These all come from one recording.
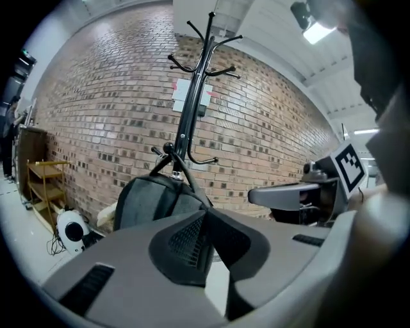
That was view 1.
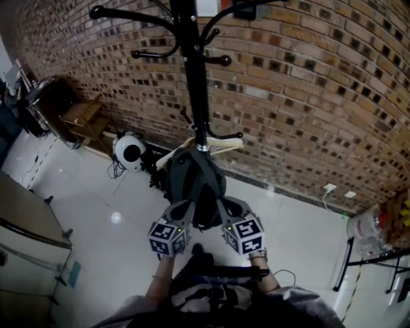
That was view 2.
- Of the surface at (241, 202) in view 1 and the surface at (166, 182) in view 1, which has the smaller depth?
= surface at (166, 182) in view 1
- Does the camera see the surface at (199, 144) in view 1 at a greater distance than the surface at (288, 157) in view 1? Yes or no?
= No
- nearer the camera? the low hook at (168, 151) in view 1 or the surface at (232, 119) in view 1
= low hook at (168, 151) in view 1
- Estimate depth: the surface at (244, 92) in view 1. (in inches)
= 29.4
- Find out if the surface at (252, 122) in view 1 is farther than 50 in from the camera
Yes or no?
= No
